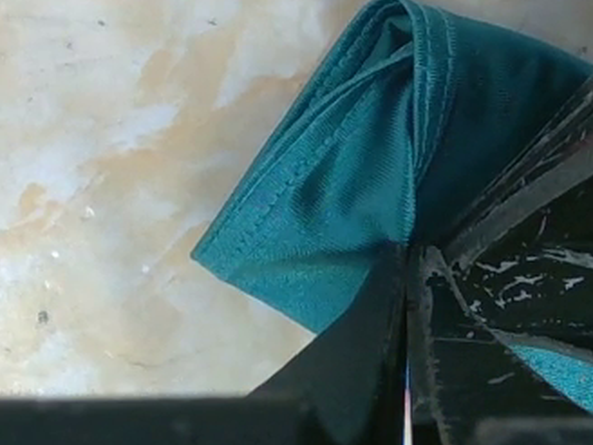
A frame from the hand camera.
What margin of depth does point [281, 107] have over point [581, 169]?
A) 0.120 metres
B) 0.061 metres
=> B
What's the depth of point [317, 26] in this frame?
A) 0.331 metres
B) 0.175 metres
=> B
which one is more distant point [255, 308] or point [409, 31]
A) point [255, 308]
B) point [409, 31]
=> A
